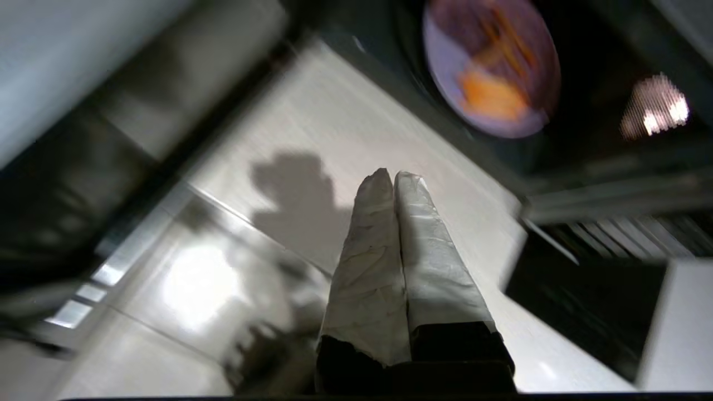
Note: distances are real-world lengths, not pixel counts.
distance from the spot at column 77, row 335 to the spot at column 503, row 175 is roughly fifty-four centimetres
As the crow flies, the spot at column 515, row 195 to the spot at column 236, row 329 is forty-one centimetres.
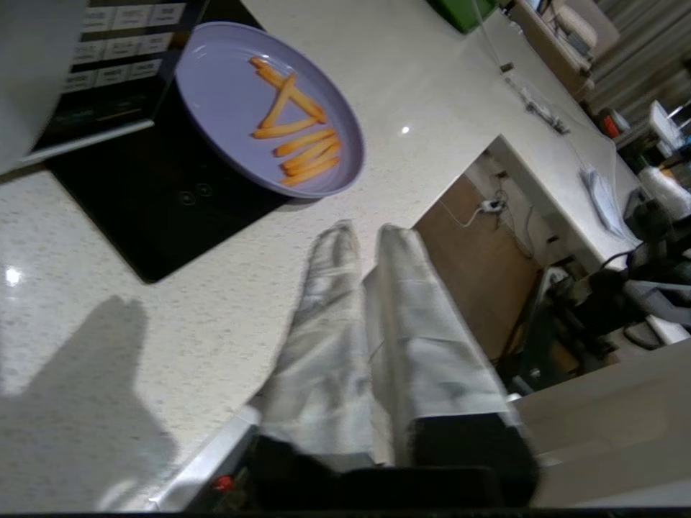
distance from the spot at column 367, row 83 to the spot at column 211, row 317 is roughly forty-two centimetres
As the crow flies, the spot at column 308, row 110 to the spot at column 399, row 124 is eighteen centimetres.
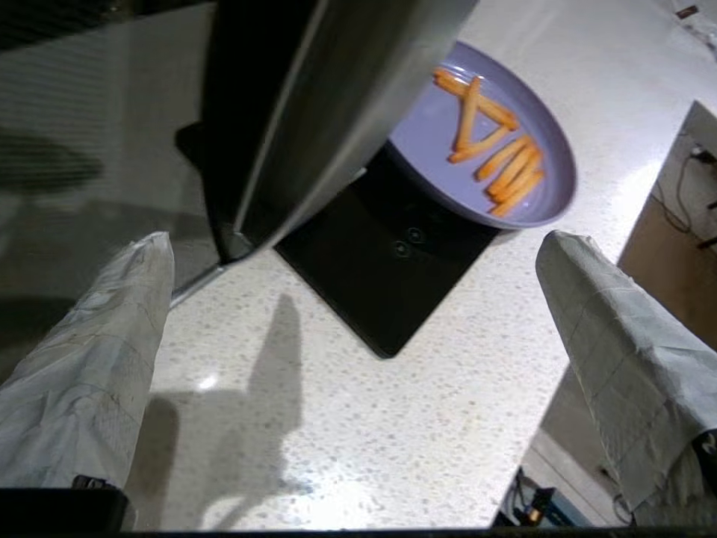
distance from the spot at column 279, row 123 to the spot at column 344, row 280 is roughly sixteen centimetres
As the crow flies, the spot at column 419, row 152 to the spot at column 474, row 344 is fifteen centimetres.
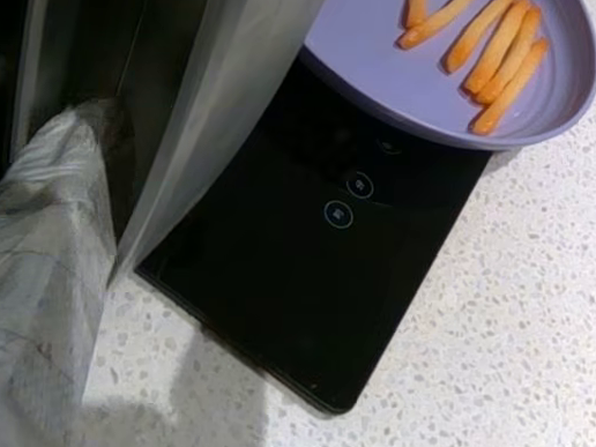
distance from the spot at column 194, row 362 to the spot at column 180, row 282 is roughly three centimetres
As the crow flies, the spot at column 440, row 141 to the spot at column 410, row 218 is four centimetres.
